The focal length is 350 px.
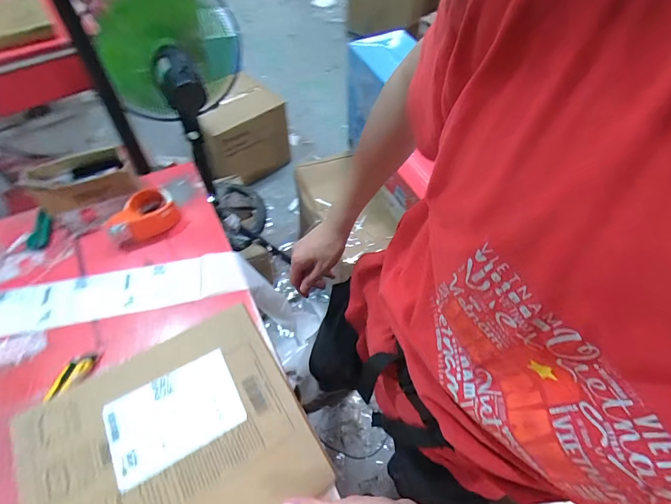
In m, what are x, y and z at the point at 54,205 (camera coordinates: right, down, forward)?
(-0.601, -0.100, 0.758)

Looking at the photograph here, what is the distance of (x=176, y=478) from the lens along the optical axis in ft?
1.310

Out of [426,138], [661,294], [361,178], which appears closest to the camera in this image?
[661,294]

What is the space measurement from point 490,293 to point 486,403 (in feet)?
0.384

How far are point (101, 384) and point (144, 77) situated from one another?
0.907 meters

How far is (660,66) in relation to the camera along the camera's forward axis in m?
0.143

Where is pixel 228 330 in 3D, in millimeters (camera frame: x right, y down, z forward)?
(-151, 110, 499)

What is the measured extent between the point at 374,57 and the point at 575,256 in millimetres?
1326

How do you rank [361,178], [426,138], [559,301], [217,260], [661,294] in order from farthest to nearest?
[217,260]
[361,178]
[426,138]
[559,301]
[661,294]

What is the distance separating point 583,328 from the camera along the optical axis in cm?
19.8

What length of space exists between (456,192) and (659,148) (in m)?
0.105

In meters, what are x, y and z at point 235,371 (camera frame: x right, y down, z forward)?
(-0.133, 0.159, 0.470)

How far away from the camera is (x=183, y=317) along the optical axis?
0.680 meters

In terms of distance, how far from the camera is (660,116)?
145 millimetres

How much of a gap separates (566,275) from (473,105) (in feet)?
0.354

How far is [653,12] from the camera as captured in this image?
0.465ft

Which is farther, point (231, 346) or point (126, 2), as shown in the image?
point (126, 2)

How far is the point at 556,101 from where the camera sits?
0.173 m

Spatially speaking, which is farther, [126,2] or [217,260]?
[126,2]

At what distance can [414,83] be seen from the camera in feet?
1.229

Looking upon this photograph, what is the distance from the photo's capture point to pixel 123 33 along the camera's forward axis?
3.972 ft

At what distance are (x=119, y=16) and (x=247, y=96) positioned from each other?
2.273 feet

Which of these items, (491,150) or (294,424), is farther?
(294,424)
